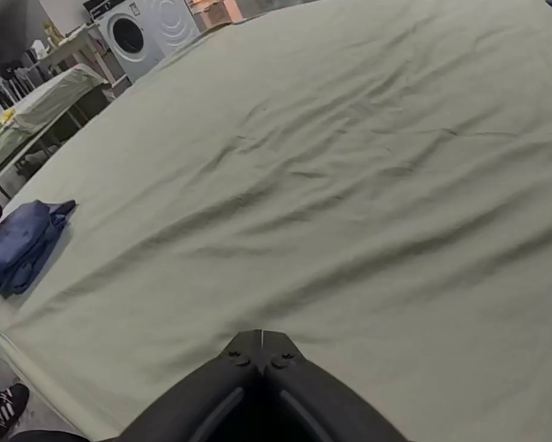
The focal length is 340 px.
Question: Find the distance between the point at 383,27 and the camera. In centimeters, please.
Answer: approx. 58.2 centimeters

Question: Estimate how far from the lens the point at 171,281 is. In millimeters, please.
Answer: approx. 315 millimeters

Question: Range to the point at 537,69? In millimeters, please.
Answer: approx. 335 millimeters

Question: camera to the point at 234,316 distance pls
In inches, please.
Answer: approx. 10.4 inches

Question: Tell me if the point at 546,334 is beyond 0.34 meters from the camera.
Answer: nope

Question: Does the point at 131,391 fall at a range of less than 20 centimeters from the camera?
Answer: nope

